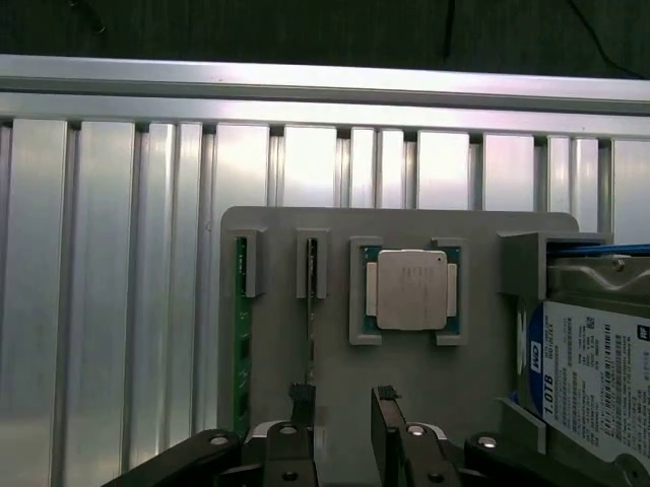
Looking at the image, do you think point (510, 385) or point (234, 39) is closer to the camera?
point (510, 385)

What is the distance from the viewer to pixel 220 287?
0.743 feet

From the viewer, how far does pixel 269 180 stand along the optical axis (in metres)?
0.238

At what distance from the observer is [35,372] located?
0.224 meters

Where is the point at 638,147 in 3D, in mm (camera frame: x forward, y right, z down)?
(241, 192, -62)

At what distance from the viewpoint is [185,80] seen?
23.4 centimetres

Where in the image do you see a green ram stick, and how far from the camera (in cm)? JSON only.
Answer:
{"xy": [242, 346], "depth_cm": 21.0}

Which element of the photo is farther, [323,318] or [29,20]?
[29,20]

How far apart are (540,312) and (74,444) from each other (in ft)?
0.862

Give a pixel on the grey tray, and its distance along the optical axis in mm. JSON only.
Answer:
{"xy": [477, 346], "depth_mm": 228}

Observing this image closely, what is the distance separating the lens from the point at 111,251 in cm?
22.8

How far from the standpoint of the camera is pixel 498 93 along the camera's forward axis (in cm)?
24.0

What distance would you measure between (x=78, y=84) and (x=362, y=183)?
0.176m

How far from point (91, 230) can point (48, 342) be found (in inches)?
2.67

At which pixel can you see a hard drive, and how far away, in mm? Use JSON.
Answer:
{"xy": [594, 380], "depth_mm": 161}

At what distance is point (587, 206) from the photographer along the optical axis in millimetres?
239

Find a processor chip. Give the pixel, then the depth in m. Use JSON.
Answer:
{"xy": [408, 290], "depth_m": 0.214}

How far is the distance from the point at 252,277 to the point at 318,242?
0.124 ft

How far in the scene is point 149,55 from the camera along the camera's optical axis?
41.94 inches

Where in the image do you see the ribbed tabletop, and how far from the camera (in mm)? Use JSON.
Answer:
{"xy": [103, 285], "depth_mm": 227}

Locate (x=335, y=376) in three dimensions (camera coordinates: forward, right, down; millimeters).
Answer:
(224, 6, 72)
